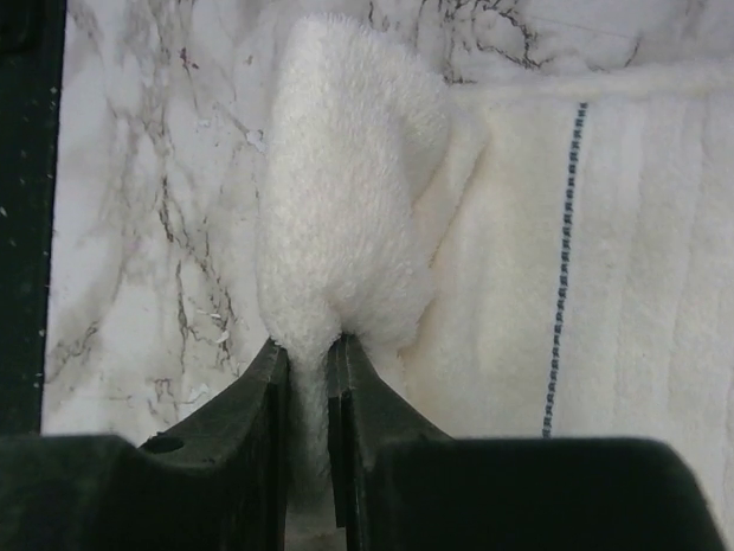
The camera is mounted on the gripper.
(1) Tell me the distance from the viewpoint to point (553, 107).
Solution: Approx. 183 millimetres.
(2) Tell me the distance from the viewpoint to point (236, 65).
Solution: Approx. 223 millimetres.
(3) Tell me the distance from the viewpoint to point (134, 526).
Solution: Approx. 35 millimetres.
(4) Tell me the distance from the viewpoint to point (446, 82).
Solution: Approx. 195 millimetres.
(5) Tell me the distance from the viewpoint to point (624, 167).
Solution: Approx. 175 millimetres.
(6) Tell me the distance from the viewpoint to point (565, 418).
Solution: Approx. 171 millimetres.
